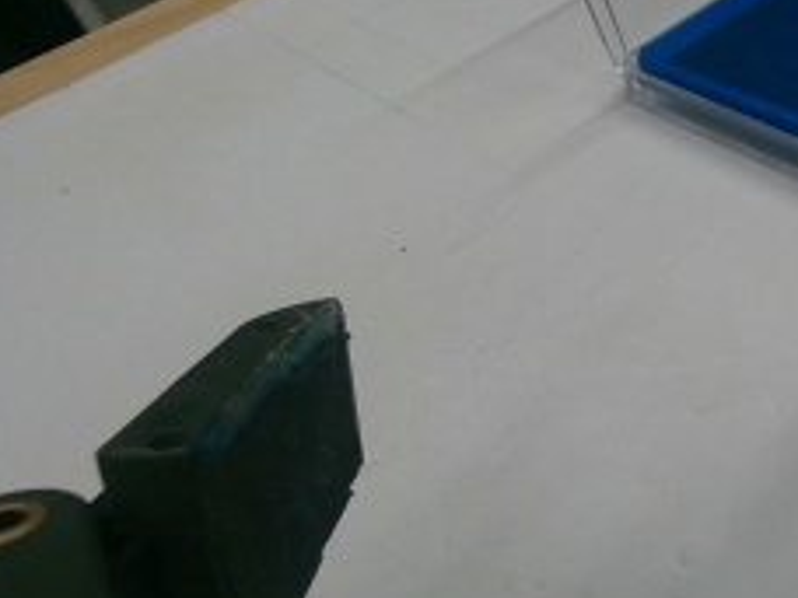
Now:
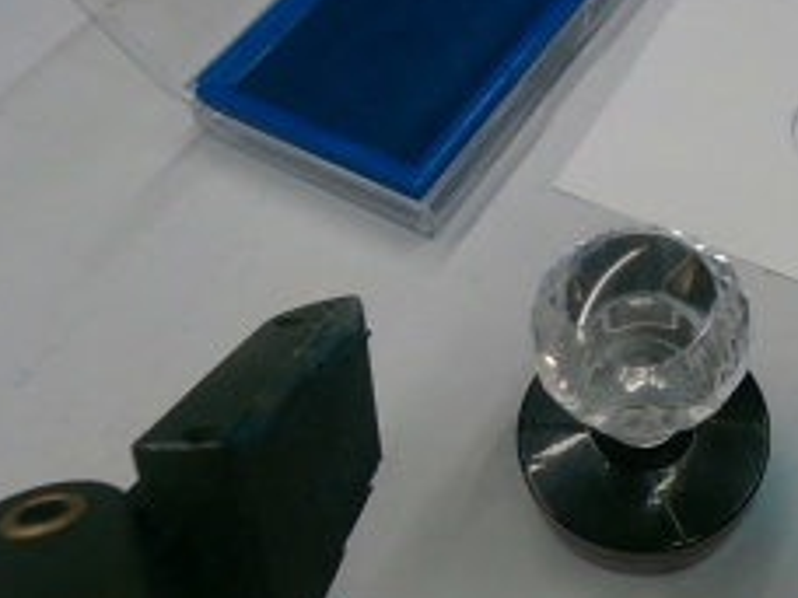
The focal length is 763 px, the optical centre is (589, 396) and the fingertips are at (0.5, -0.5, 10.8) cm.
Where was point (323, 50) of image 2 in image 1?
[748, 40]
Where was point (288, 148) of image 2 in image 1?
[712, 106]
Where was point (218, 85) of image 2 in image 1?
[655, 56]
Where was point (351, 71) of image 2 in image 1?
[772, 56]
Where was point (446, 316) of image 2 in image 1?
out of view
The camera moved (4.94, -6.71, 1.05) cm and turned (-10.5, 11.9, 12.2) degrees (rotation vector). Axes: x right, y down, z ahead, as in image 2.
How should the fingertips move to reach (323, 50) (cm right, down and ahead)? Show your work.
Match in image 1: (748, 40)
Lens distortion: small
Corrected for the turn = (748, 40) rotated by (10.5, -11.9, -12.2) degrees = (495, -154)
Disparity in y = -154 - 50 = -204 px
Pixels from centre = -154 - 396 = -550 px
Depth = (focal length · move down - pixels from centre · move ahead) / disparity = (763 · (-6.71) - (-550) · 1.05) / (-204) = (-5119.73 - (-577.5)) / (-204) = -4542.23 / (-204) = 22.3 cm
Right of the camera = (x - centre x) · depth / focal length = (323 - 589) · 22.3 / 763 = -7.8 cm
Down from the camera = (y - centre y) · depth / focal length = (50 - 396) · 22.3 / 763 = -10.1 cm
Offset = (right, down, depth) - fingertips = (-7.8, -10.1, 22.3) - (0.5, -0.5, 10.8) = (-8.3, -9.6, 11.5) cm
Between the fingers? no
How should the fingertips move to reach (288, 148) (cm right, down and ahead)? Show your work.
Match in image 1: (712, 106)
Lens distortion: small
Corrected for the turn = (712, 106) rotated by (10.5, -11.9, -12.2) degrees = (472, -71)
Disparity in y = -71 - 148 = -219 px
Pixels from centre = -71 - 396 = -467 px
Depth = (focal length · move down - pixels from centre · move ahead) / disparity = (763 · (-6.71) - (-467) · 1.05) / (-219) = (-5119.73 - (-490.35)) / (-219) = -4629.38 / (-219) = 21.1 cm
Right of the camera = (x - centre x) · depth / focal length = (288 - 589) · 21.1 / 763 = -8.3 cm
Down from the camera = (y - centre y) · depth / focal length = (148 - 396) · 21.1 / 763 = -6.9 cm
Offset = (right, down, depth) - fingertips = (-8.3, -6.9, 21.1) - (0.5, -0.5, 10.8) = (-8.8, -6.4, 10.3) cm
Between the fingers? no
